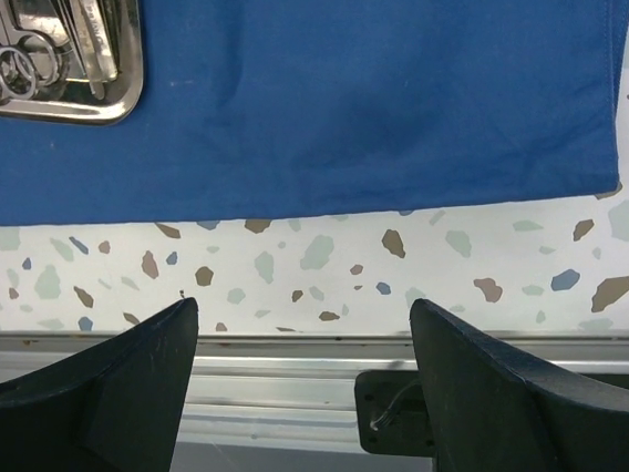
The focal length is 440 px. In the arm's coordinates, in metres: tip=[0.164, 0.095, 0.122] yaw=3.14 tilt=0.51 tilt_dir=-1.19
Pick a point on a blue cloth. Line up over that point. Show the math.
Blue cloth: pixel (297, 100)
Going straight down, the gripper lands at: (344, 217)
Offset right in the picture ≈ -0.026 m
Offset up in the picture ≈ 0.061 m
Picture right, in the arm's axes = (cos(yaw), sin(yaw)) = (cos(3.14), sin(3.14)) = (-1.000, 0.002)
Picture up, in the arm's axes = (-sin(yaw), cos(yaw)) = (-0.002, -1.000)
Move = offset right × picture right + offset up × picture up = -0.026 × (-1.000, 0.002) + 0.061 × (-0.002, -1.000) = (0.026, -0.061) m
Goal = tip + move = (0.164, 0.095) + (0.026, -0.061) = (0.190, 0.034) m
Distance to move = √(0.026² + (-0.061)²) = 0.066 m
Already lined up (within 0.02 m)? 0.066 ≥ 0.02, so no
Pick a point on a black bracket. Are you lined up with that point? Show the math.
Black bracket: pixel (391, 408)
Going straight down, the gripper lands at: (344, 217)
Offset right in the picture ≈ 0.035 m
Offset up in the picture ≈ -0.139 m
Picture right, in the arm's axes = (cos(yaw), sin(yaw)) = (cos(3.14), sin(3.14)) = (-1.000, 0.002)
Picture up, in the arm's axes = (-sin(yaw), cos(yaw)) = (-0.002, -1.000)
Move = offset right × picture right + offset up × picture up = 0.035 × (-1.000, 0.002) + (-0.139) × (-0.002, -1.000) = (-0.035, 0.139) m
Goal = tip + move = (0.164, 0.095) + (-0.035, 0.139) = (0.129, 0.234) m
Distance to move = √((-0.035)² + 0.139²) = 0.143 m
Lined up (within 0.02 m)? 0.143 ≥ 0.02, so no
